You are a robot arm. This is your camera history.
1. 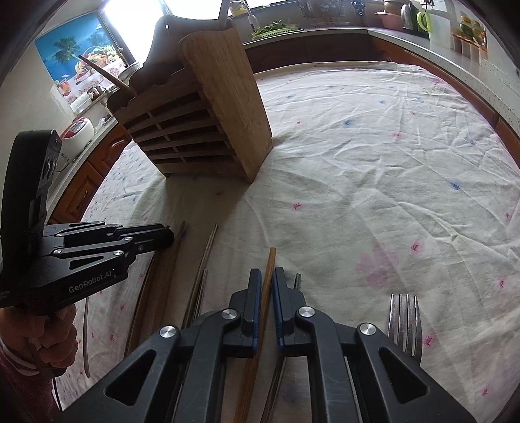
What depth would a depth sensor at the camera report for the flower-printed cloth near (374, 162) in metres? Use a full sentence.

The flower-printed cloth near (374, 162) appears at a camera distance of 0.152m.

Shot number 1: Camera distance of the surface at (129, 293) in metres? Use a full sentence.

The distance from the camera to the surface at (129, 293) is 0.158m.

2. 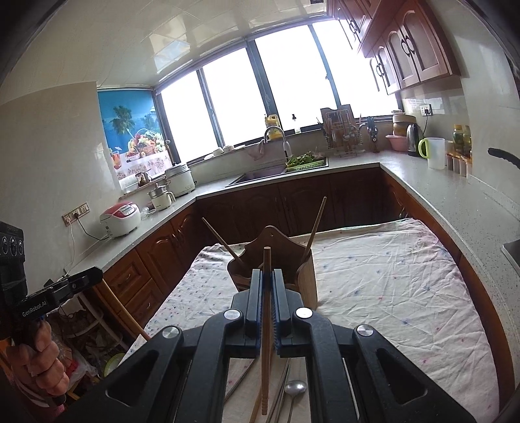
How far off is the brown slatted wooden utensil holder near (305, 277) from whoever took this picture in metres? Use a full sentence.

Along the camera's viewing axis, the brown slatted wooden utensil holder near (305, 277) is 0.321m out.

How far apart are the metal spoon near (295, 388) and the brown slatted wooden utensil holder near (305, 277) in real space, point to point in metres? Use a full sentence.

The brown slatted wooden utensil holder near (305, 277) lies at a distance from the metal spoon near (295, 388) of about 0.190m.

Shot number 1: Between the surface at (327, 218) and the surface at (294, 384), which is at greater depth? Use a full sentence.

Ranking the surface at (327, 218) and the surface at (294, 384) by depth, the farther comes out as the surface at (327, 218).

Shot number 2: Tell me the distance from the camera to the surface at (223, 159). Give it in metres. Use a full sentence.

The camera sees the surface at (223, 159) at a depth of 2.001m.

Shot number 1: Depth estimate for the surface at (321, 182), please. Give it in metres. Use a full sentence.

The surface at (321, 182) sits 0.158m from the camera.

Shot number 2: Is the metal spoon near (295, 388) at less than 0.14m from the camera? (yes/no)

No

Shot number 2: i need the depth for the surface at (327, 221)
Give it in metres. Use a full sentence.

The distance from the camera to the surface at (327, 221) is 1.395m.

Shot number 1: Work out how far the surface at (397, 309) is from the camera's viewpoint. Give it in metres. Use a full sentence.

The photo places the surface at (397, 309) at a depth of 0.091m.

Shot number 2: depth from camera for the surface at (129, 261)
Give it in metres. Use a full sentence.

In camera coordinates, the surface at (129, 261) has a depth of 0.968m.

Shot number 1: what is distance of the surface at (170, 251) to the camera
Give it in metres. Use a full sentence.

The range from the camera to the surface at (170, 251) is 0.167m.

